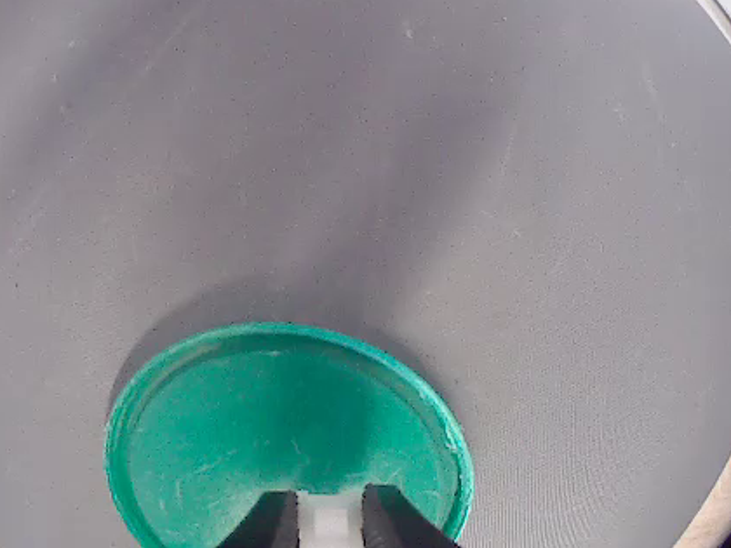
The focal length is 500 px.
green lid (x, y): (253,423)
